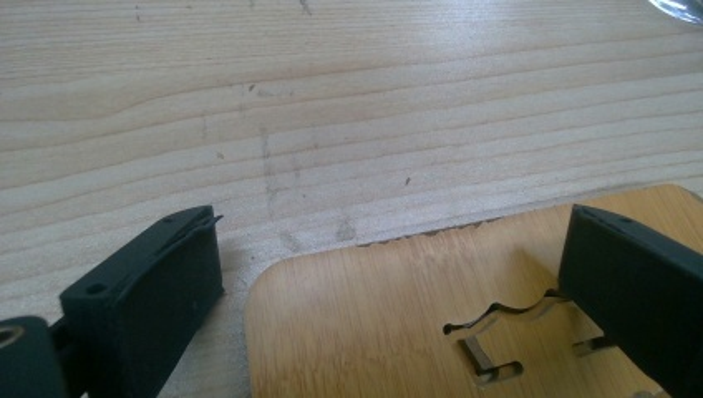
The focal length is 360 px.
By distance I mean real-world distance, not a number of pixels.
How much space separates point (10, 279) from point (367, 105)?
0.376 ft

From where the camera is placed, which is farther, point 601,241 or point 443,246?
point 443,246

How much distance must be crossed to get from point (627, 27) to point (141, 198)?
0.20 m

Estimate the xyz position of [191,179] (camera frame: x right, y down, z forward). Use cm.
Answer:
(-4.9, -0.6, 11.0)

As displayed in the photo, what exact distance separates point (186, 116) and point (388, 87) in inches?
2.79

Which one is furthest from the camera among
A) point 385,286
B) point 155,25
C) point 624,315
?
point 155,25

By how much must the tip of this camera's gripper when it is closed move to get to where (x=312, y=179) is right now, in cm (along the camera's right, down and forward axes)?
(-2.2, -1.4, 0.0)

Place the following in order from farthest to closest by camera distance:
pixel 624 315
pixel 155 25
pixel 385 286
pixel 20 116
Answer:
pixel 155 25
pixel 20 116
pixel 385 286
pixel 624 315

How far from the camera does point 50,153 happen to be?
109 mm

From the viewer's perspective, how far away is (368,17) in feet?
0.48

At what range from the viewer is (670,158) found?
0.13 m

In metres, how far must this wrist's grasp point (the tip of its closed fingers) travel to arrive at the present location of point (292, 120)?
0.05

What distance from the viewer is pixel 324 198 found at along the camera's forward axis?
0.365 ft

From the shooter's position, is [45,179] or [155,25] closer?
[45,179]

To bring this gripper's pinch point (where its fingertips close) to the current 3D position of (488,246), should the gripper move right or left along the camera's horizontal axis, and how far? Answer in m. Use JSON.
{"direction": "right", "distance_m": 0.028}

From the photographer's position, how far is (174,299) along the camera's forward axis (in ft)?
0.23

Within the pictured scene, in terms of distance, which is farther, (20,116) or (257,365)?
(20,116)

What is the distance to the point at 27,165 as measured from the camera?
10.7 centimetres

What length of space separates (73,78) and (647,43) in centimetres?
22.6

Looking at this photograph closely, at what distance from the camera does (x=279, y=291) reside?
0.297 ft

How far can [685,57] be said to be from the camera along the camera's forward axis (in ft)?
0.50

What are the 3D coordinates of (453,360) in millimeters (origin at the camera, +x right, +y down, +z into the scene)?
(25, 39, 87)

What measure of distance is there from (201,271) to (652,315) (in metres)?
0.09

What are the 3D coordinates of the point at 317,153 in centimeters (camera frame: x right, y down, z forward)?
(-1.1, -1.5, 11.8)

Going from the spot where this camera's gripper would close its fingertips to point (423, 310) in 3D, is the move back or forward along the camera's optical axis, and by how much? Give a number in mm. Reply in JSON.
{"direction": "back", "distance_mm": 22}

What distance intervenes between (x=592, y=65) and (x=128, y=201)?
0.584 feet

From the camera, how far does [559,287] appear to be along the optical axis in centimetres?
9.7
